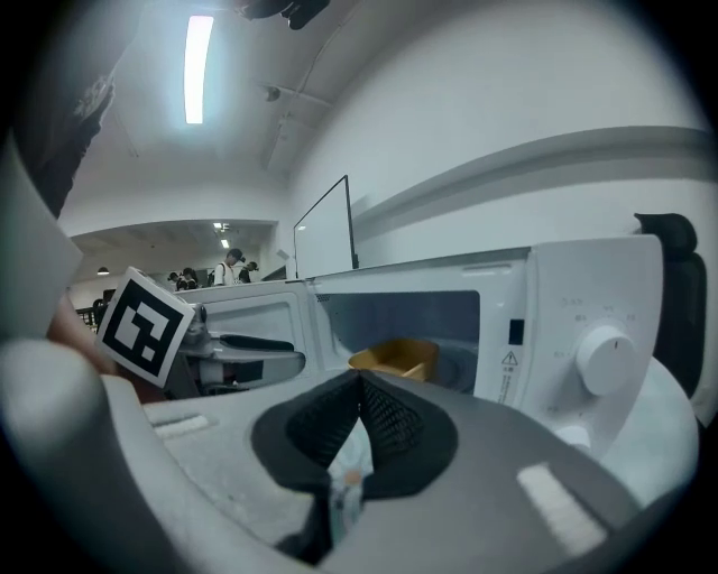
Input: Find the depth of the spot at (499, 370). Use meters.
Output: 0.119 meters, roughly.
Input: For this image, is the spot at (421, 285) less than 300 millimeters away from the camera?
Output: Yes
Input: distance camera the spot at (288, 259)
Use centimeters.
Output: Estimated at 280.6 centimeters.
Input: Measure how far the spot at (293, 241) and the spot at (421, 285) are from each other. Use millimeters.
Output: Roughly 2922 millimeters in a straight line.
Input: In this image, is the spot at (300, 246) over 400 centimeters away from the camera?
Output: No
